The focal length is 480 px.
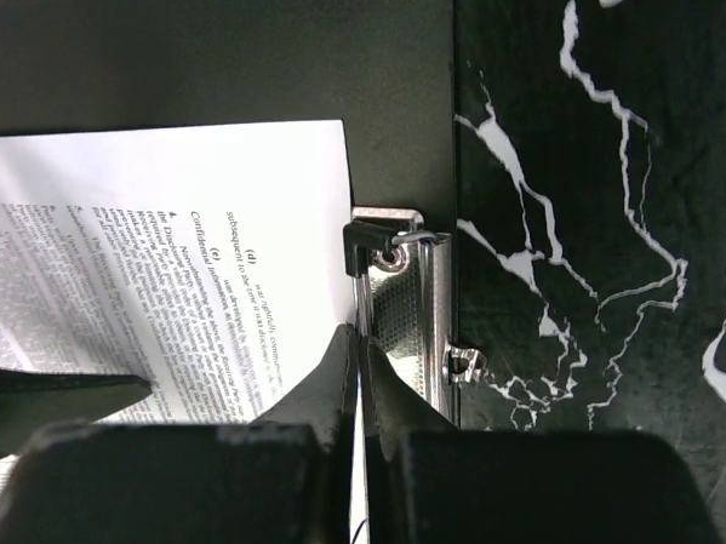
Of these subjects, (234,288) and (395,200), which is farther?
(234,288)

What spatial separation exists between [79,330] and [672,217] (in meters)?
0.22

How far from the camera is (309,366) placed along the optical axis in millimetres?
169

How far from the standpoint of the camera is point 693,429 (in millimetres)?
130

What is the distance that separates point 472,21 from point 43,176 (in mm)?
154

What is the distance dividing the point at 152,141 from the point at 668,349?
0.15 m

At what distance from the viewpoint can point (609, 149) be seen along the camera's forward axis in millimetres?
104

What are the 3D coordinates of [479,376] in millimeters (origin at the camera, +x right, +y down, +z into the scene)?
(36, 32, 145)

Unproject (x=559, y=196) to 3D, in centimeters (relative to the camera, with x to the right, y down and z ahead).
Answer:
(4.6, -1.8, 11.2)

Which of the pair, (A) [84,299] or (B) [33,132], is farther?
(A) [84,299]

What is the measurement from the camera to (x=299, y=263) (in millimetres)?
148

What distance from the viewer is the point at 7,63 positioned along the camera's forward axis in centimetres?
15.0

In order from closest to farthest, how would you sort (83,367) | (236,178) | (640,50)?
(640,50), (236,178), (83,367)

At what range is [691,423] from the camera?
129mm

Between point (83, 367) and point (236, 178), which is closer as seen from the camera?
point (236, 178)

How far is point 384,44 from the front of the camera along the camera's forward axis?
0.11 metres

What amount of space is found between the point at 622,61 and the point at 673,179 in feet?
0.09

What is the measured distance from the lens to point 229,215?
14.6 cm

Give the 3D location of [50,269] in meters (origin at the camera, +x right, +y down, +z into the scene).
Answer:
(-0.128, -0.001, 0.193)

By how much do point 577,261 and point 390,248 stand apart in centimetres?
4.7

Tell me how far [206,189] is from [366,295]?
2.29 inches

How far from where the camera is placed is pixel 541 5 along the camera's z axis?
0.10 m

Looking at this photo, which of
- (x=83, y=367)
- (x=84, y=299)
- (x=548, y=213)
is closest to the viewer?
(x=548, y=213)
